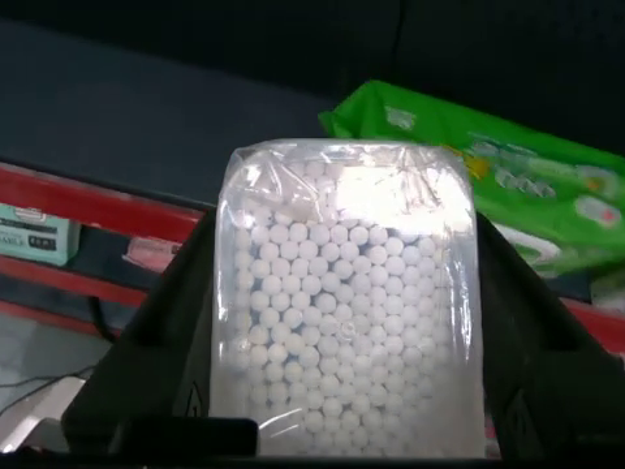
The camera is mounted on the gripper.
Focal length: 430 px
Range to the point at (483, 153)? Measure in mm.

261 millimetres

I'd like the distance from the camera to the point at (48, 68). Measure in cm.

38.7 centimetres

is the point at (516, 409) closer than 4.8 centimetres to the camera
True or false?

False

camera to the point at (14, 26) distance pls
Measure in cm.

40.0 centimetres

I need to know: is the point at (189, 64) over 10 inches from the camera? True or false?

True

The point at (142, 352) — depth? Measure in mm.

77 millimetres

